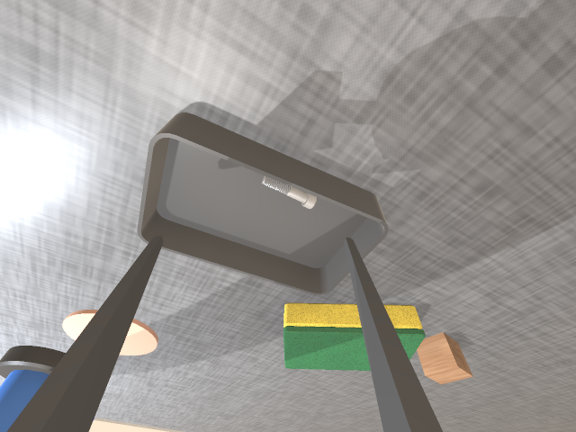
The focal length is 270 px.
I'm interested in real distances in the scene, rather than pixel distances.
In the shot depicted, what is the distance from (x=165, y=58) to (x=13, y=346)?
1.311ft

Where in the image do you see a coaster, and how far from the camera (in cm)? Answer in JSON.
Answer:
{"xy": [135, 339], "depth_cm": 28.5}

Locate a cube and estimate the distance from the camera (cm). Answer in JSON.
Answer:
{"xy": [443, 359], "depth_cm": 25.1}

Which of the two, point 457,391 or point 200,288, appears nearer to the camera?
point 200,288

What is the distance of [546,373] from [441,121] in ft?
1.26

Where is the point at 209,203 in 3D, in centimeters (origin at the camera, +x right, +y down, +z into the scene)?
(-4.9, -0.7, 16.5)

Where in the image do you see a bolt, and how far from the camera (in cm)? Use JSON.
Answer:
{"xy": [291, 192], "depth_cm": 14.9}

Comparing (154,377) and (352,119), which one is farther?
(154,377)

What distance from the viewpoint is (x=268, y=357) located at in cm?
31.4

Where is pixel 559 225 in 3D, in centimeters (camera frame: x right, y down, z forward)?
(17.5, 0.6, 17.2)

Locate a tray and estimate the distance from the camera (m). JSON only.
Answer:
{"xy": [250, 212], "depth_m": 0.169}

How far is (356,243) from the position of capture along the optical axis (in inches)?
6.69

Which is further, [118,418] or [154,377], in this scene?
[118,418]

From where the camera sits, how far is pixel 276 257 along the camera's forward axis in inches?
7.59

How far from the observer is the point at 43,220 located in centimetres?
18.2

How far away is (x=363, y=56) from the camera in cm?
11.5

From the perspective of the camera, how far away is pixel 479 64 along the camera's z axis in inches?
4.54

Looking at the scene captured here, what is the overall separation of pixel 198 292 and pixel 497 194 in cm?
22.8

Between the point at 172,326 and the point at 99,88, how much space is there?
8.96 inches

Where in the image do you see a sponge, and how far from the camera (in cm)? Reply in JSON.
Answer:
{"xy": [339, 335], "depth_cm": 21.6}

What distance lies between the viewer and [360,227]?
0.17 metres

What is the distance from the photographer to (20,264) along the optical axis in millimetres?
214
